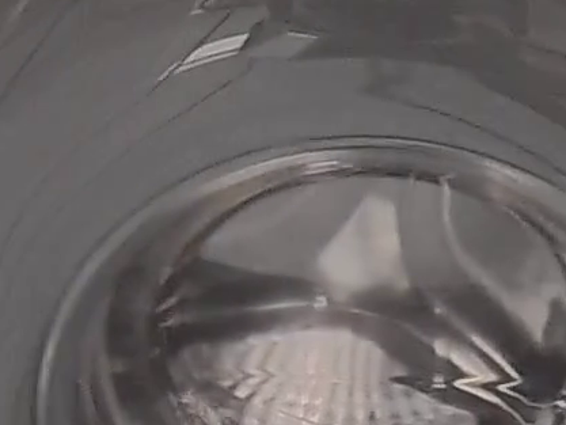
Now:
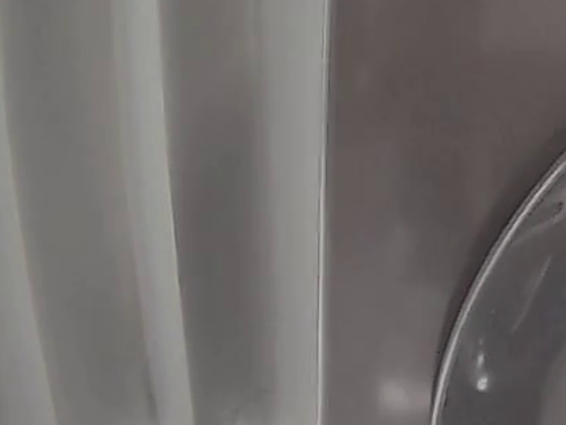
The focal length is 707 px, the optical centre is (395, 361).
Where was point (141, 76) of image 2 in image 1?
out of view
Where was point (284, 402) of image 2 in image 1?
hidden
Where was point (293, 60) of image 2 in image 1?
hidden
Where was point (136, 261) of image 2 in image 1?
out of view
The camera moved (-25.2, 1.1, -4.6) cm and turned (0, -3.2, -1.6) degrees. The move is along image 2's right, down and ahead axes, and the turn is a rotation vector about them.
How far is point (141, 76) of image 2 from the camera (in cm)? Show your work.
Match in image 1: out of view, so can't triangulate
Depth by eye: about 77.4 cm
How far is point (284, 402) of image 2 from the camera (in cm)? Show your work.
Match in image 1: hidden, so can't triangulate
Depth by eye: about 100.3 cm
